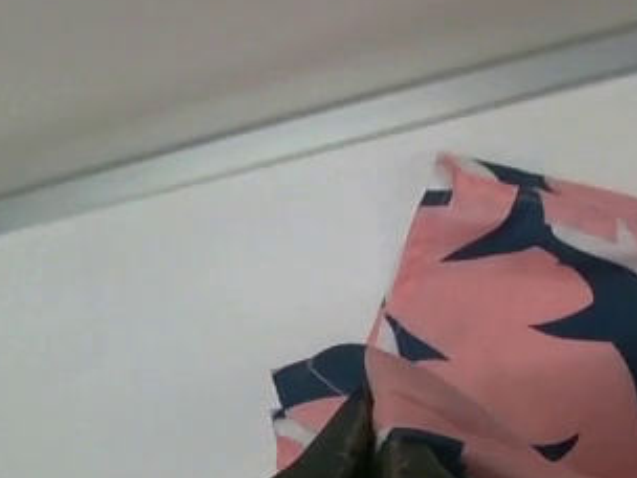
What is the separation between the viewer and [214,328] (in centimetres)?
41.9

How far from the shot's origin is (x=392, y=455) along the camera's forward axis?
106mm

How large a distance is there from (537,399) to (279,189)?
0.559ft

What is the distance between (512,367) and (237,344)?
13.7 cm

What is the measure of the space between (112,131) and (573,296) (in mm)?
235

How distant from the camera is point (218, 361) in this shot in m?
0.41

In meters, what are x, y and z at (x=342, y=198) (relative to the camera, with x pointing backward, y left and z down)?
(-0.422, -0.014, -0.020)

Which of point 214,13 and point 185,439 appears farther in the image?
point 185,439

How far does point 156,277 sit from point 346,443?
0.34 meters

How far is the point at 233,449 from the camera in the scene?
1.293 feet

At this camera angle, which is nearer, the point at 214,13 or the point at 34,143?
the point at 214,13

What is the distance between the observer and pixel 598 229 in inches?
14.78

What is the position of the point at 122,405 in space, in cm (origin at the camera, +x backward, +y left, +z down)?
(-42.0, 9.8, 8.5)

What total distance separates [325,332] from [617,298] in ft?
0.46

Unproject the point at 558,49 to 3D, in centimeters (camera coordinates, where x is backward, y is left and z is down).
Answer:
(-40.6, -12.1, -9.5)

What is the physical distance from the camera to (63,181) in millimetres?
446

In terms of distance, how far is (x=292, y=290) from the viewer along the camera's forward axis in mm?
413

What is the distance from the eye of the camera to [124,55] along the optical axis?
0.36 m

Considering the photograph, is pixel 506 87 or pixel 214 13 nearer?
pixel 214 13

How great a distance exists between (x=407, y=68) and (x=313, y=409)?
17.2cm

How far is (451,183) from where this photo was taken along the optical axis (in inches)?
15.99
